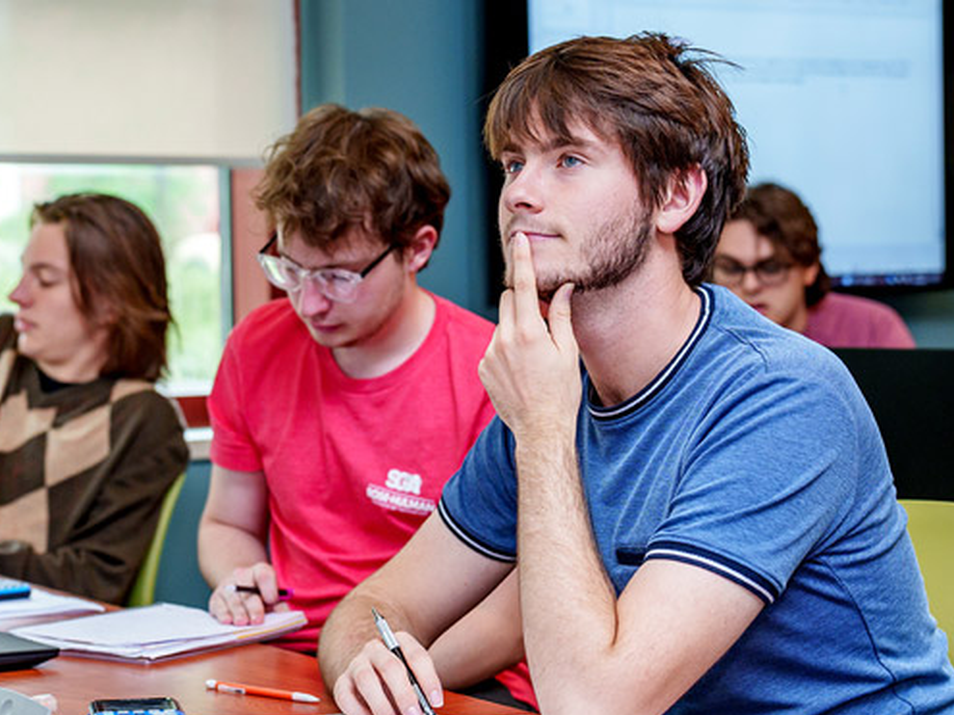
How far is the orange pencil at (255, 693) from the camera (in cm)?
286.3
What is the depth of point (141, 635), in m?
3.083
